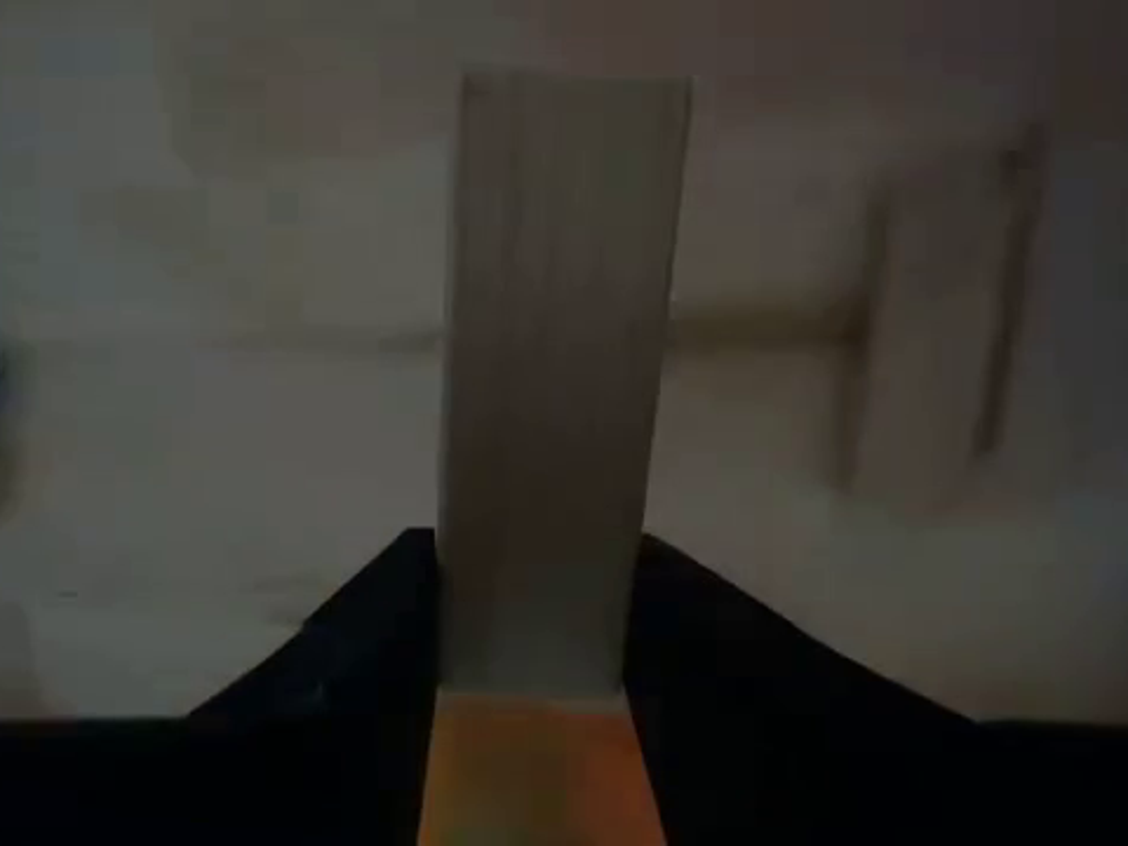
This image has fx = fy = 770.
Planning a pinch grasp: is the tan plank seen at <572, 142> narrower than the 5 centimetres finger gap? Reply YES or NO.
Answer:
YES
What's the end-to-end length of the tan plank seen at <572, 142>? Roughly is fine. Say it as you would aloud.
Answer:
Seven centimetres
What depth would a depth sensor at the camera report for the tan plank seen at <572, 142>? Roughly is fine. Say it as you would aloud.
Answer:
Eight centimetres
